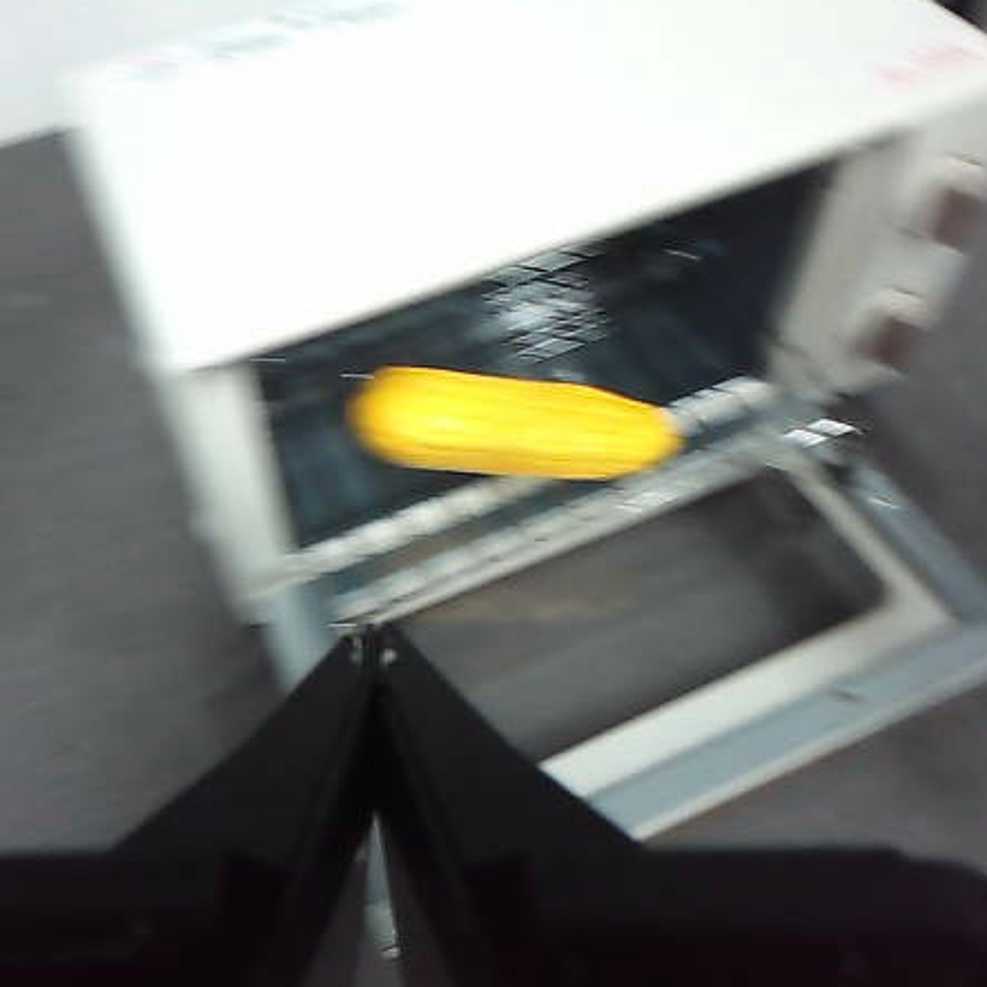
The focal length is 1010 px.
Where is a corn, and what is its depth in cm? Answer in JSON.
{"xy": [442, 419], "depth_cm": 41.3}
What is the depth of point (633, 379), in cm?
53.6
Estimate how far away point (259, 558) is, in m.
0.427
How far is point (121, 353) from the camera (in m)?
0.626
